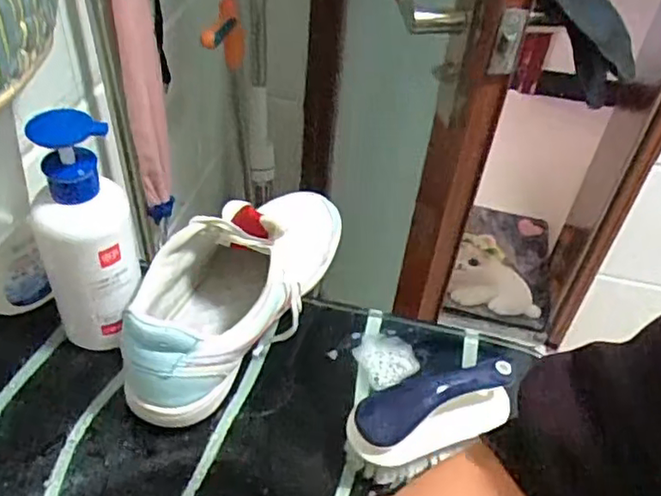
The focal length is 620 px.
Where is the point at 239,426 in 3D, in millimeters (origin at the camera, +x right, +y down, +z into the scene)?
(-76, 147, 515)

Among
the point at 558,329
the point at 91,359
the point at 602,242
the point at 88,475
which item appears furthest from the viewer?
the point at 558,329

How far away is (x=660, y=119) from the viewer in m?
1.08

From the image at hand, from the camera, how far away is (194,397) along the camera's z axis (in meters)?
0.47

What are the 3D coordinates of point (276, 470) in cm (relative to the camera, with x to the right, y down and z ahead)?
(-4.3, 17.9, 49.9)

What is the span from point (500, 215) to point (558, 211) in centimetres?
19.3

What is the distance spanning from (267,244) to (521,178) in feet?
4.77

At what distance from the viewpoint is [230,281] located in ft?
1.89

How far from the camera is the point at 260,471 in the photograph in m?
0.50

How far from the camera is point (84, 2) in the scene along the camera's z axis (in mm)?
593

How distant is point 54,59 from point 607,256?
3.685 ft

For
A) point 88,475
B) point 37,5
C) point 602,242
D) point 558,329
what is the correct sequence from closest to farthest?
point 37,5, point 88,475, point 602,242, point 558,329

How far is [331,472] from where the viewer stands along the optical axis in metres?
0.50

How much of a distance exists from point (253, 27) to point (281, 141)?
1.092 feet

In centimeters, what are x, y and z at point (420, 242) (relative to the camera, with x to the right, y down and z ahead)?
(15.8, -1.0, 109.4)

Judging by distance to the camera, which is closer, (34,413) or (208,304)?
(34,413)

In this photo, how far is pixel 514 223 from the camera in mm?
1835

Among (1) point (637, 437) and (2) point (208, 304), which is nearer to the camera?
(1) point (637, 437)

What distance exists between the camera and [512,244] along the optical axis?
5.822 feet

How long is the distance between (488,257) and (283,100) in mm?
791

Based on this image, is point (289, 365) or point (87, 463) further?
point (289, 365)

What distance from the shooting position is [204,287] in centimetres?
57.0

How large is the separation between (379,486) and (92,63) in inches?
19.43
